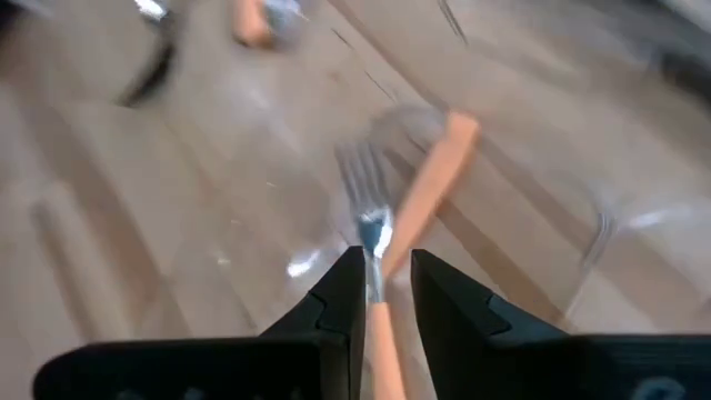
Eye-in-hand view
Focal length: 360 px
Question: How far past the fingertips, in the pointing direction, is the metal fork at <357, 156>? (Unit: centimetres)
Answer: 13.2 cm

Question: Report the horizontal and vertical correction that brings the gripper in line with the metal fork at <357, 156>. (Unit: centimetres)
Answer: Left by 1.4 cm, up by 0.0 cm

